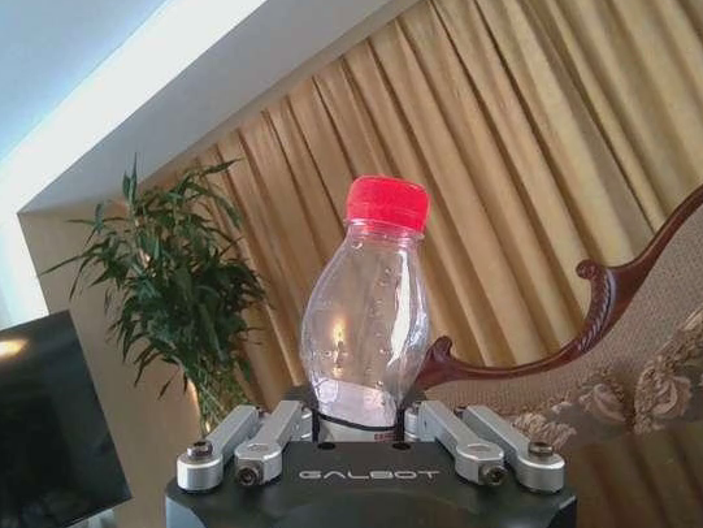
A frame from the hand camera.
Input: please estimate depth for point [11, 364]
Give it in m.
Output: 2.19m
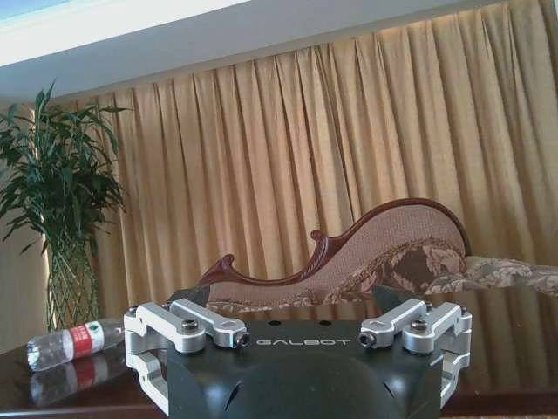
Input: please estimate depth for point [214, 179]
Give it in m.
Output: 2.70m
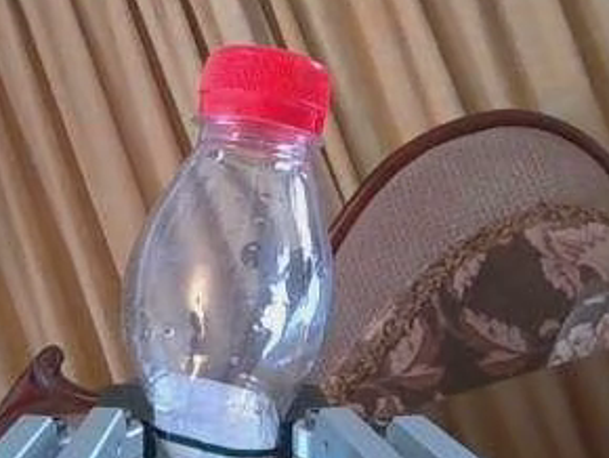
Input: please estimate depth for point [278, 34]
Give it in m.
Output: 2.34m
